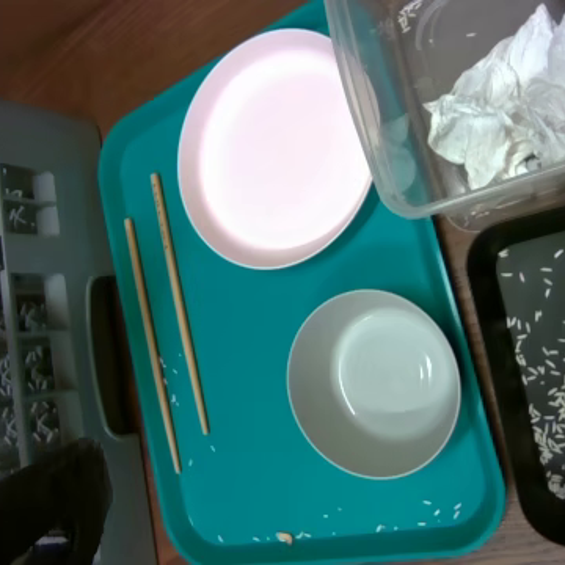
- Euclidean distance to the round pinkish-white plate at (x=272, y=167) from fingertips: 345 millimetres
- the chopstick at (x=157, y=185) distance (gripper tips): 430 millimetres
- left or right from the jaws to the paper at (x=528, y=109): right
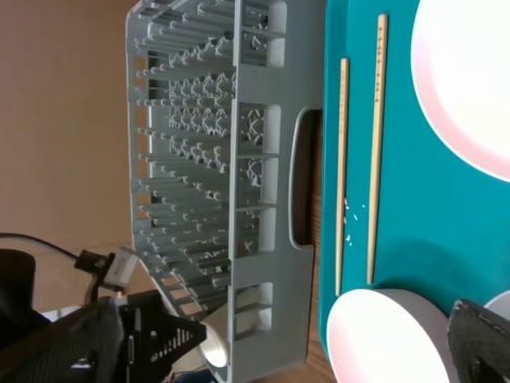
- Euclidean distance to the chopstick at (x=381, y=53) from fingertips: 263 millimetres
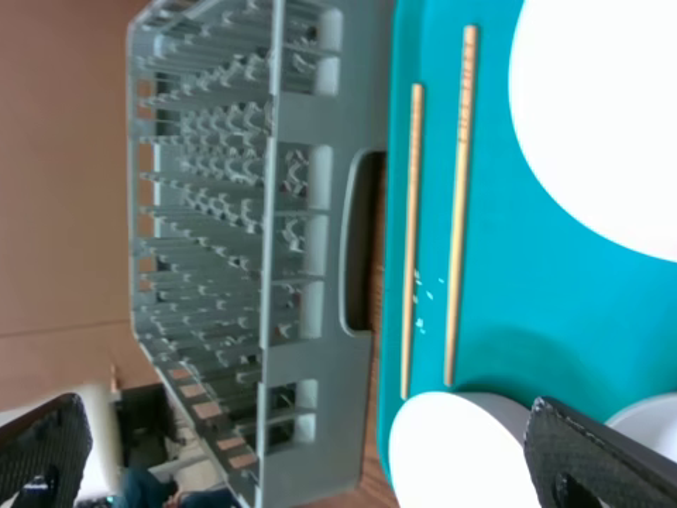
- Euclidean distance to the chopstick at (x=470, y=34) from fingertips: 280 millimetres
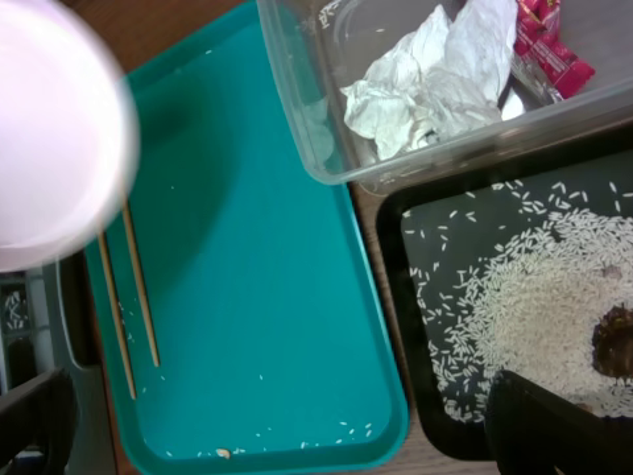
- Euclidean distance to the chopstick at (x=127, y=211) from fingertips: 406 millimetres
